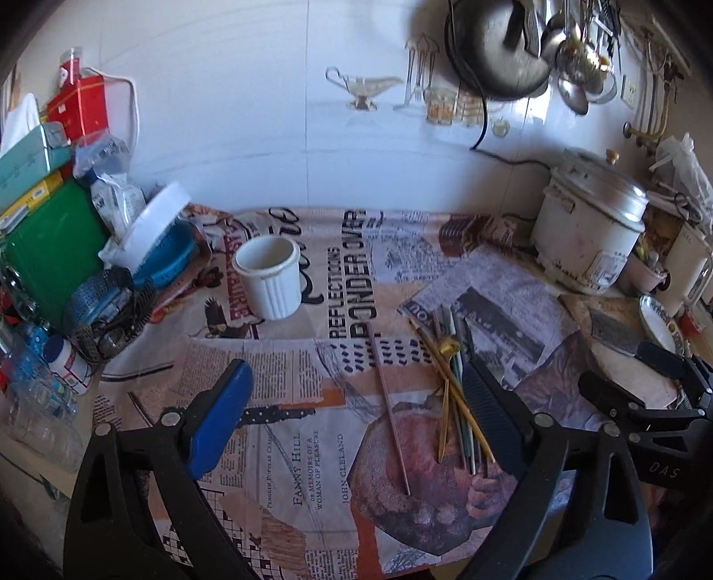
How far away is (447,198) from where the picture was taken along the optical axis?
1.776 feet

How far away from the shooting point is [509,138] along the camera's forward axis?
1.466 feet

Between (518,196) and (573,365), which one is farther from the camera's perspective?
(518,196)

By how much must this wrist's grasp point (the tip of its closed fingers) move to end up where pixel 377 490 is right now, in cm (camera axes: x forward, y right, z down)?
(9.1, 2.1, 17.1)

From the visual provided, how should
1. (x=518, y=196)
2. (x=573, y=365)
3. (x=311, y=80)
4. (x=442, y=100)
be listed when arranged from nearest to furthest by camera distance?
1. (x=573, y=365)
2. (x=311, y=80)
3. (x=442, y=100)
4. (x=518, y=196)

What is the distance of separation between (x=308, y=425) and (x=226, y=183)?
0.449 m

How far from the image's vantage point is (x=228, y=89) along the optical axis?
0.340m

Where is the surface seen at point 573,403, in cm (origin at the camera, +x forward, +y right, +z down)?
(28.1, 31.7, 17.1)

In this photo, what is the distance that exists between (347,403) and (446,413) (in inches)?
4.56

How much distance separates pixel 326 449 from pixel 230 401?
210 millimetres

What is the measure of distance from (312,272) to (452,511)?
40.6cm

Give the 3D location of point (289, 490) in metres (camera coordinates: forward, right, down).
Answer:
(0.215, -0.068, 0.205)

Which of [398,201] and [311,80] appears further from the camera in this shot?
[398,201]

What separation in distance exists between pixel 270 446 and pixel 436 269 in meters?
0.391

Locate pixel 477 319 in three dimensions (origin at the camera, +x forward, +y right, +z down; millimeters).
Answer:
(396, 188, 49)

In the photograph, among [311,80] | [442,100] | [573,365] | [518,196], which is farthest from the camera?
[518,196]

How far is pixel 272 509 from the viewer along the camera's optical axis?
19.7 cm

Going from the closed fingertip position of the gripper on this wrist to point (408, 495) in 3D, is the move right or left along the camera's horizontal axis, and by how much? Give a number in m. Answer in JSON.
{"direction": "right", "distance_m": 0.052}

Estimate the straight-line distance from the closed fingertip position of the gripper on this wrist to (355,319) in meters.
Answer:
0.261

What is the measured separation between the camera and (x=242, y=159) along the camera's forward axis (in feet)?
1.436

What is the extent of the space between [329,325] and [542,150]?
593 mm

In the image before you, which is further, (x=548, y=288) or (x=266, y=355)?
(x=548, y=288)

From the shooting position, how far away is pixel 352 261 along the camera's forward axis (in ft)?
1.607

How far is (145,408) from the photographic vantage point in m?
0.250

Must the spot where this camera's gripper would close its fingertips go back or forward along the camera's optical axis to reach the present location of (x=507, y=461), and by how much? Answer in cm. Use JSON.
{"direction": "back", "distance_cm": 6.4}

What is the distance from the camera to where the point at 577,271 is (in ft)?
1.367

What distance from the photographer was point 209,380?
299 millimetres
